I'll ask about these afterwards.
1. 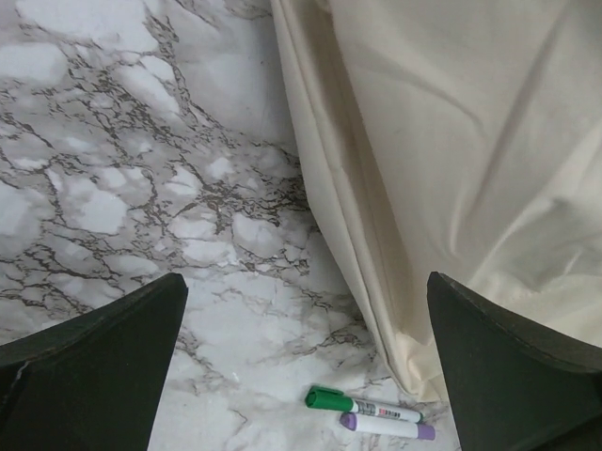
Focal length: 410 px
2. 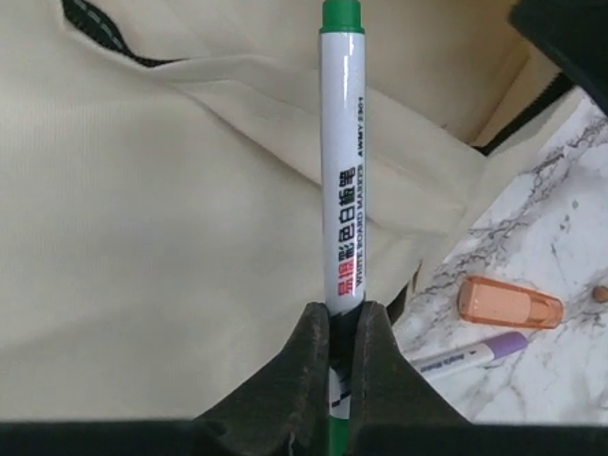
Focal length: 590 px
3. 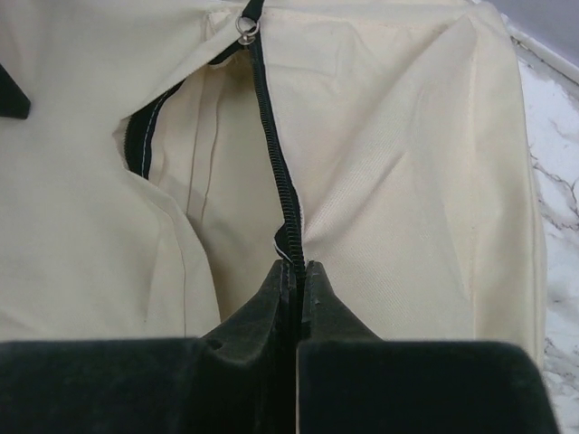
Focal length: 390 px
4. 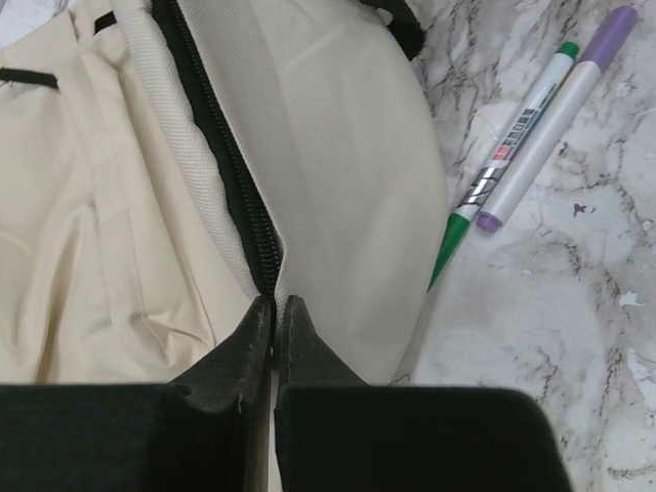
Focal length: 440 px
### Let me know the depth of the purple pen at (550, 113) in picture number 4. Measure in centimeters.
That's 22.2 centimetres.

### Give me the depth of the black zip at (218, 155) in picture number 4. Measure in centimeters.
The camera is 14.3 centimetres from the black zip at (218, 155) in picture number 4.

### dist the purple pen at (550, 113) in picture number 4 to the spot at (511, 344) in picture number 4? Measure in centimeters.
Roughly 11.4 centimetres in a straight line.

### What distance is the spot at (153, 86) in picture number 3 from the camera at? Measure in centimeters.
I'd say 27.3 centimetres.

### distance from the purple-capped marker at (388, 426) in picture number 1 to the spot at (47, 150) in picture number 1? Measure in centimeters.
About 30.8 centimetres.

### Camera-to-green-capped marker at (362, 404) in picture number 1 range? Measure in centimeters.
It's about 31.2 centimetres away.

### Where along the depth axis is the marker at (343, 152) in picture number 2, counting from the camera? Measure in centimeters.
The camera is 13.8 centimetres from the marker at (343, 152) in picture number 2.

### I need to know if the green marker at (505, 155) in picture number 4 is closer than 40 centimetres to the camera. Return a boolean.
true

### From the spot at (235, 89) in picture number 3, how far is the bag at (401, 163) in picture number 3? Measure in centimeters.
It's about 13.0 centimetres.

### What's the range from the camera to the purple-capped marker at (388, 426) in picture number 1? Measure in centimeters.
It's roughly 33.1 centimetres from the lens.

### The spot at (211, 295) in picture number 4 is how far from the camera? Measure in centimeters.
It's 23.7 centimetres away.

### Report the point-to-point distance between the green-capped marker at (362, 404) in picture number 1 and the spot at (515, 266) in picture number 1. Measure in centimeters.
I'd say 17.1 centimetres.

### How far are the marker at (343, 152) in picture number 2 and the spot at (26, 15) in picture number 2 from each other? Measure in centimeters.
Somewhere around 14.4 centimetres.

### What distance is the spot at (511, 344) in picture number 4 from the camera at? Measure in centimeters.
The camera is 22.2 centimetres from the spot at (511, 344) in picture number 4.

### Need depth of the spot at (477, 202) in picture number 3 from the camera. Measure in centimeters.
The camera is 26.2 centimetres from the spot at (477, 202) in picture number 3.

